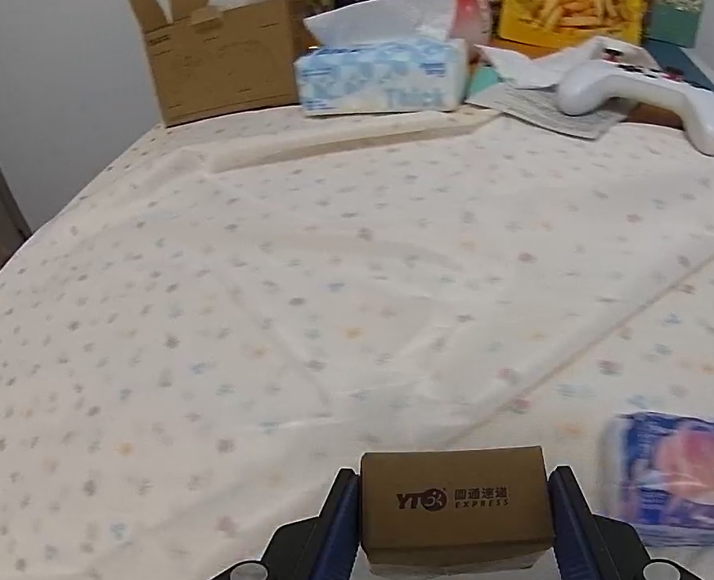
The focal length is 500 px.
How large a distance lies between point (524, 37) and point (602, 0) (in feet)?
0.38

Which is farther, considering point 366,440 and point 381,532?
point 366,440

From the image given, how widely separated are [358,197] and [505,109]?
6.35 inches

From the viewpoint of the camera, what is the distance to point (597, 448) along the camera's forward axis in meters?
0.17

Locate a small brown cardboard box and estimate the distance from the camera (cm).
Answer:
[455,515], 10.4 cm

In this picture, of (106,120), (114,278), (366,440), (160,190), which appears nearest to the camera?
(366,440)

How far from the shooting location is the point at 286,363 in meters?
0.23

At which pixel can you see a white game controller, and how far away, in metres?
(641, 88), 0.354 metres

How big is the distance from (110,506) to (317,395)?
0.11 meters

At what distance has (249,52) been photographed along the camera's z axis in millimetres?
438

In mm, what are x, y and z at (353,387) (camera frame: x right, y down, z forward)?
(-2, 41, 211)

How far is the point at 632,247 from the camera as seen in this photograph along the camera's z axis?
0.24m

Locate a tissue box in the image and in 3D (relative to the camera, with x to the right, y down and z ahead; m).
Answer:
[379,72], at (0.012, -0.178, 0.385)

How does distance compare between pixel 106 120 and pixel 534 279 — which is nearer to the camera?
pixel 534 279

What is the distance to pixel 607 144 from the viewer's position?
0.34 m

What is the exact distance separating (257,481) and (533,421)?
0.11m

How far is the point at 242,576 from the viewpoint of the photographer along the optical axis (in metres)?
0.07

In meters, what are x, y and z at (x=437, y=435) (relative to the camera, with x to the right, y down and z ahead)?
(0.030, 0.055, 0.185)

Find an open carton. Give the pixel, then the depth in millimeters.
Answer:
(216, 47), 437 millimeters

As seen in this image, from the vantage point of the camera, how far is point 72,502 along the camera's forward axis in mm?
189

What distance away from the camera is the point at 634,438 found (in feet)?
0.51
